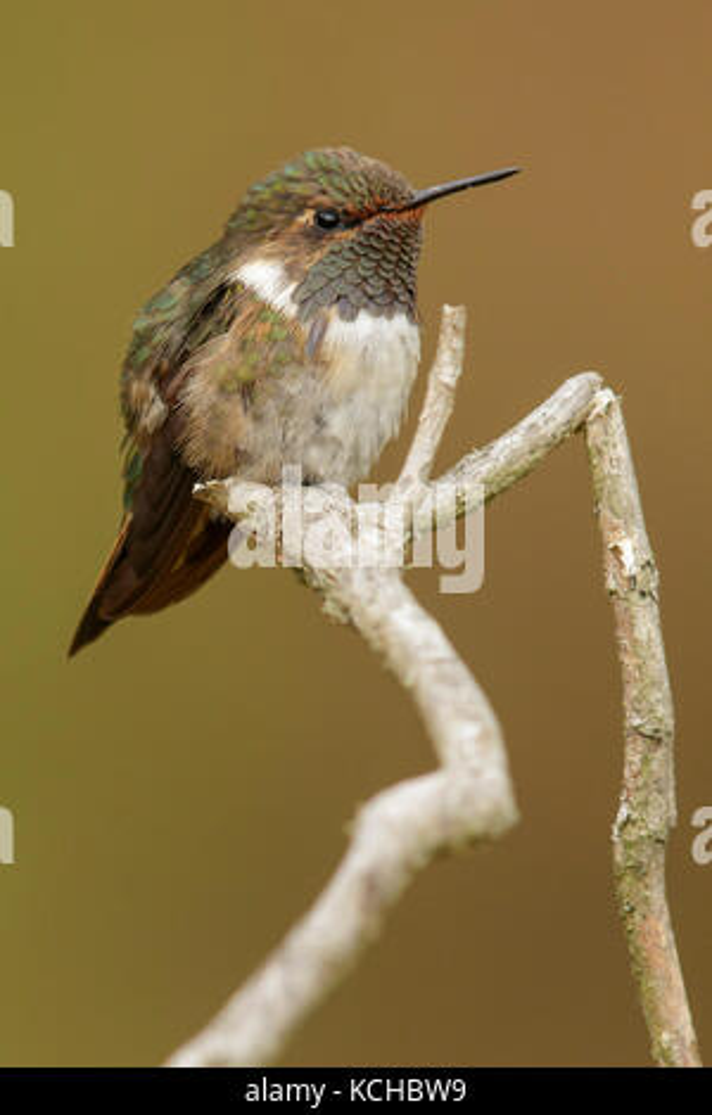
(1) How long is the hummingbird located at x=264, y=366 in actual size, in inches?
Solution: 2.8 inches end to end.
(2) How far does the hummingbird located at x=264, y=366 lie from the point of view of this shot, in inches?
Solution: 10.2 inches.
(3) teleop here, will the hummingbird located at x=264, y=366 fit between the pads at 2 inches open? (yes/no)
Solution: Yes.
